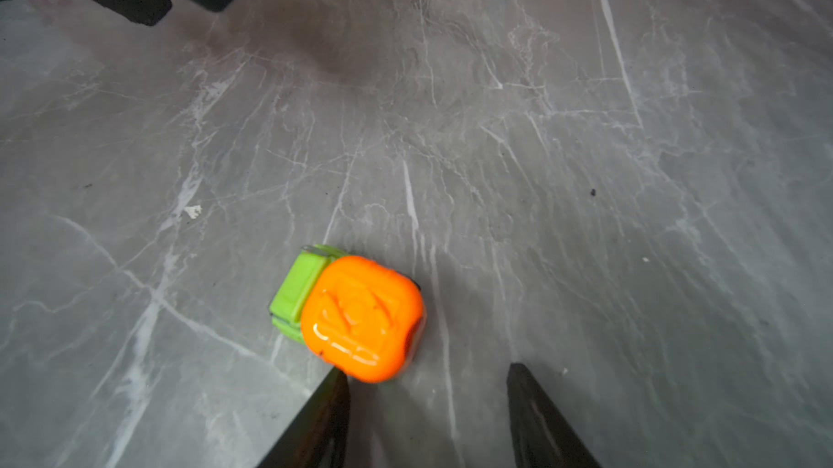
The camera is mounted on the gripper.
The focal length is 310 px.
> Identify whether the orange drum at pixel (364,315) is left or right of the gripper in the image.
It's left for the orange drum at pixel (364,315).
